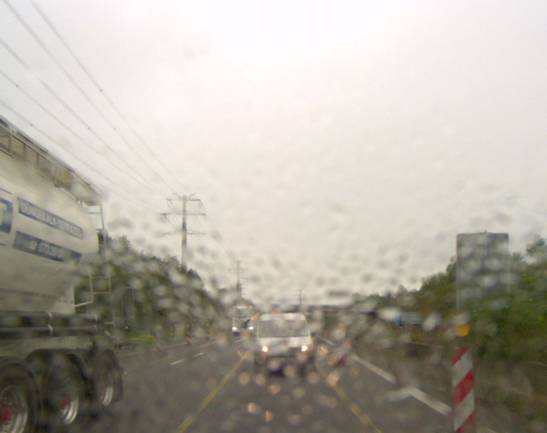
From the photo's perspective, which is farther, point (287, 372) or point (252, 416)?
point (287, 372)

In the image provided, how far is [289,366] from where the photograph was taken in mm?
11670

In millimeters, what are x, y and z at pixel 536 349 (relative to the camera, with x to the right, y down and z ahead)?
(4059, 2026, 6599)

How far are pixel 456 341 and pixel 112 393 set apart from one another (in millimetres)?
6758

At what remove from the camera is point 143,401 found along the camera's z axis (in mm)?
9055

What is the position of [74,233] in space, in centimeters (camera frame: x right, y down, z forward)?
(-279, 28, 648)

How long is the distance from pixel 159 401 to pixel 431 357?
6.91 m

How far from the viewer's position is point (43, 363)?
18.7ft

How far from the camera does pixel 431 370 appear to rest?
10947 millimetres

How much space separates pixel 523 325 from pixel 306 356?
6386 mm

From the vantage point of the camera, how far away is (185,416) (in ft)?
24.5

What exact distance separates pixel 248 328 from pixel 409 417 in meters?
45.7

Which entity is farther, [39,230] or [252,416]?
[252,416]

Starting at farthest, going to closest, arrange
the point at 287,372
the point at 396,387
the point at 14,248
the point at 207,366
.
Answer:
the point at 207,366 → the point at 287,372 → the point at 396,387 → the point at 14,248

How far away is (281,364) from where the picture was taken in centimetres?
1154

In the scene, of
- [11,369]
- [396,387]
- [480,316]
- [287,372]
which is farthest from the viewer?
[287,372]

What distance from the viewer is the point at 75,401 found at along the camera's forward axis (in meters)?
5.79

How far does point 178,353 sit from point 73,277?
18.5 m

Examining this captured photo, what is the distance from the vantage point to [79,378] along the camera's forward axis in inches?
235

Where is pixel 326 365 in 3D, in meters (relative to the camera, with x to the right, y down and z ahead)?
(1.87, 5.23, 15.11)

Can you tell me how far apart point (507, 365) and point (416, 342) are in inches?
264

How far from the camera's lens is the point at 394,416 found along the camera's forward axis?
23.0 feet

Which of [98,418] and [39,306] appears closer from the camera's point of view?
[39,306]
